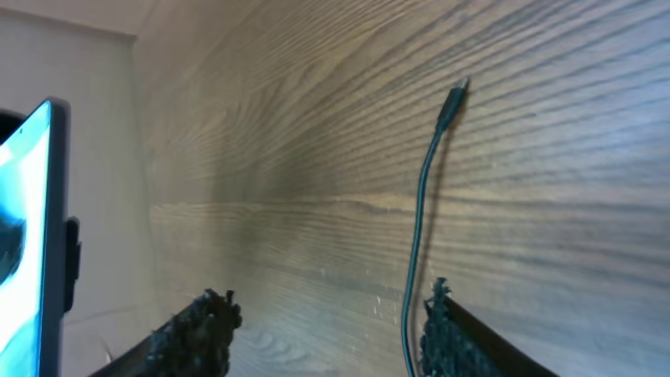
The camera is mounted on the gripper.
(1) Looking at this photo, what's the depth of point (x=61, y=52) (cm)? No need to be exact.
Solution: About 72 centimeters
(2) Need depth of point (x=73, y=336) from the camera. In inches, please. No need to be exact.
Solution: About 27 inches
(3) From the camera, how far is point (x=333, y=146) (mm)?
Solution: About 293 millimeters
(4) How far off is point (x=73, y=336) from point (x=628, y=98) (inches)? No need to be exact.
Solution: About 36 inches
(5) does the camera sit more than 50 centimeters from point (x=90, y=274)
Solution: Yes
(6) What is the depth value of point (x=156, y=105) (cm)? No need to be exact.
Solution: About 68 centimeters
